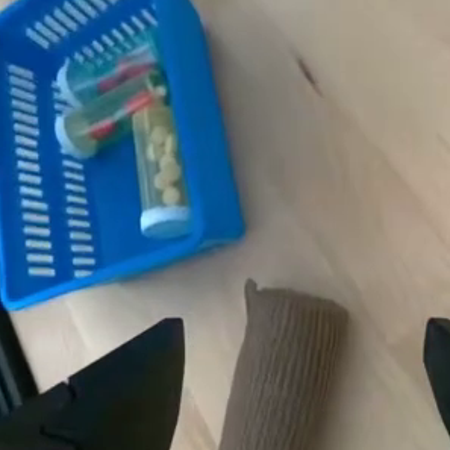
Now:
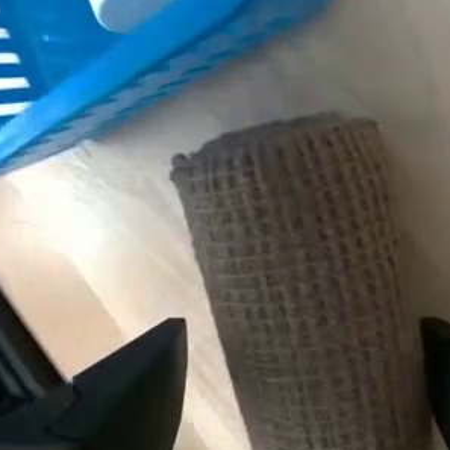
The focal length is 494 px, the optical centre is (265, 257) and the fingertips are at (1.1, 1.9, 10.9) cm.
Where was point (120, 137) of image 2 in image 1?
[134, 284]
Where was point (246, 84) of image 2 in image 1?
[202, 269]
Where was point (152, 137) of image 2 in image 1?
[151, 287]
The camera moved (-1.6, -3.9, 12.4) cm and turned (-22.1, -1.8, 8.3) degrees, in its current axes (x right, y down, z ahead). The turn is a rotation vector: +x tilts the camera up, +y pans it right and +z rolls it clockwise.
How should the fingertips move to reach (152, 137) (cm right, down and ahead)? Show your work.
Same point in image 1: (151, 287)
Lens distortion: too large to triangulate
Depth ~ 12.7 cm
Right of the camera = (x - centre x) * depth / focal length = (152 - 265) * 12.7 / 494 = -2.9 cm
Down from the camera = (y - centre y) * depth / focal length = (137 - 257) * 12.7 / 494 = -3.1 cm
Offset = (right, down, depth) - fingertips = (-2.9, -3.1, 12.7) - (1.1, 1.9, 10.9) = (-4.0, -5.0, 1.8) cm
Between the fingers? no
